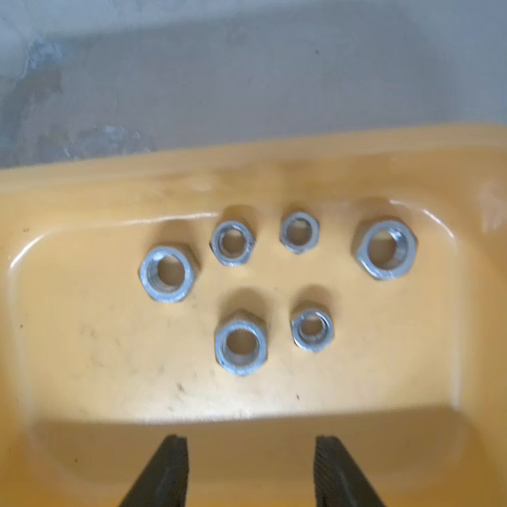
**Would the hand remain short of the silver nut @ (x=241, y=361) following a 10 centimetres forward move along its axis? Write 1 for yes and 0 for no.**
0

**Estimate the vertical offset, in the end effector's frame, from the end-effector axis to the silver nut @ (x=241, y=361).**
down by 2.1 centimetres

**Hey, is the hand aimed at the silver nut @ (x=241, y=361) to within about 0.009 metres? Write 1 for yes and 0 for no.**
0

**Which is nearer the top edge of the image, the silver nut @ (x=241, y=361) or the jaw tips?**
the silver nut @ (x=241, y=361)

